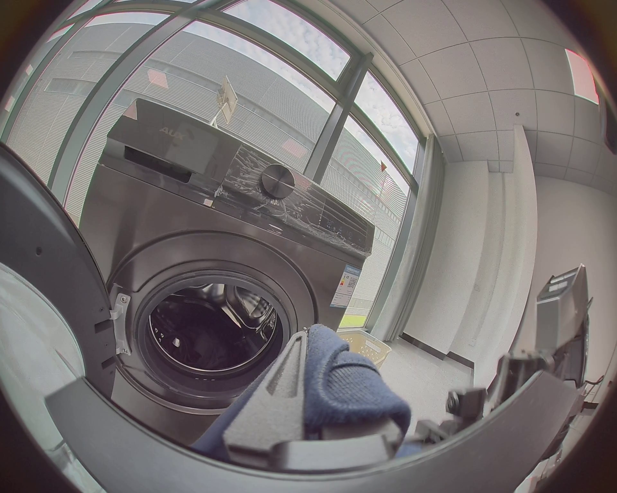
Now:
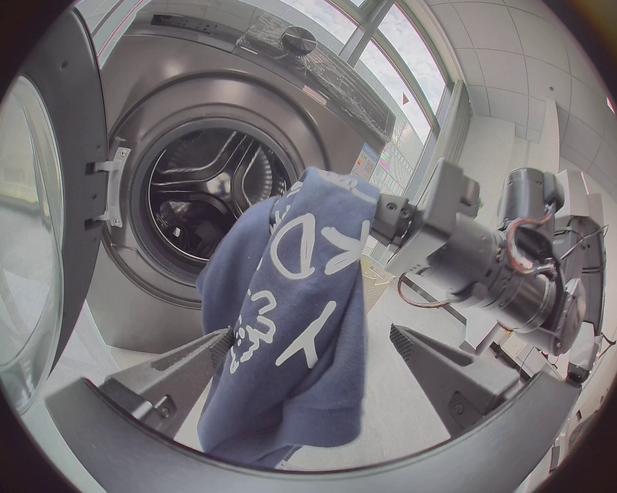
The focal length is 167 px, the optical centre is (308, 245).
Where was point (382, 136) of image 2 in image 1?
[363, 253]
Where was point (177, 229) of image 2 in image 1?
[177, 340]
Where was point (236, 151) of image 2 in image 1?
hidden
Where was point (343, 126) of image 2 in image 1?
[324, 258]
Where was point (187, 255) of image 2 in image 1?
[190, 369]
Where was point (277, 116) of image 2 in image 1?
[262, 264]
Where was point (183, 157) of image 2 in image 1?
hidden
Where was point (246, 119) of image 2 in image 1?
[233, 272]
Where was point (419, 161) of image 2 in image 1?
[403, 220]
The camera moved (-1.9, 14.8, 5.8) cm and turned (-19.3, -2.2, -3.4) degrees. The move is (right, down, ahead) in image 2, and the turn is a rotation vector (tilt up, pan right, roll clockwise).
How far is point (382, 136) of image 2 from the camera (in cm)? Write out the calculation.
In image 1: (363, 253)
Lens distortion: too large to triangulate
Depth by eye: about 32.5 cm
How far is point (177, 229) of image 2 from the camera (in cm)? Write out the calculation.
In image 1: (177, 340)
Lens distortion: too large to triangulate
Depth by eye: about 35.7 cm
